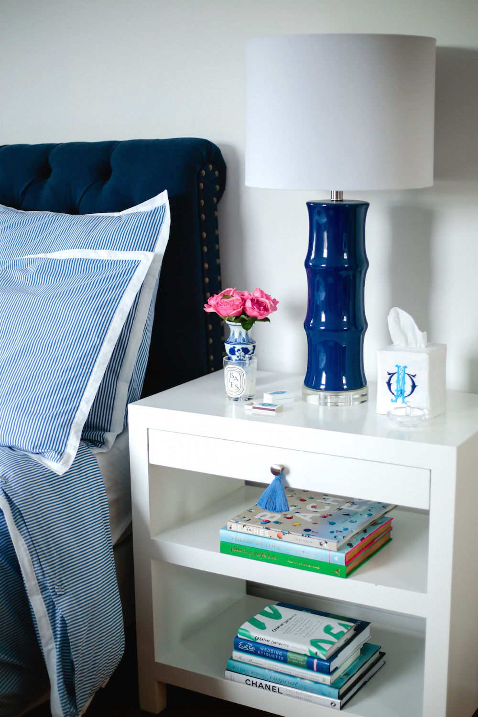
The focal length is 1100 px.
**Question:** What's the camera's distance to the white tissue box cover near (415, 378)? Use a full sentence.
**Answer:** The white tissue box cover near (415, 378) sits 2.05 meters from the camera.

**Question:** I'd like to know the distance between the hardcover book near (308, 550) and the table lamp near (342, 152). Use a full sentence.
**Answer:** The distance separating the hardcover book near (308, 550) and the table lamp near (342, 152) is roughly 0.74 meters.

**Question:** How far back from the lens is the table lamp? Use a full sentence.
**Answer:** Looking through the camera, the table lamp is about 1.99 meters away.

**Question:** Give me the range from the camera to the hardcover book near (308, 550). Use a full sentence.
**Answer:** The hardcover book near (308, 550) is at a depth of 2.06 meters.

**Question:** Compute the depth of the spot at pixel (321, 229) in camera coordinates. Use a full sentence.
**Answer:** Measured from the camera, the spot at pixel (321, 229) is 2.13 meters away.

**Question:** I want to know how far the spot at pixel (247, 387) is from the camera. Use a full sentence.
**Answer:** The spot at pixel (247, 387) is at a depth of 2.18 meters.

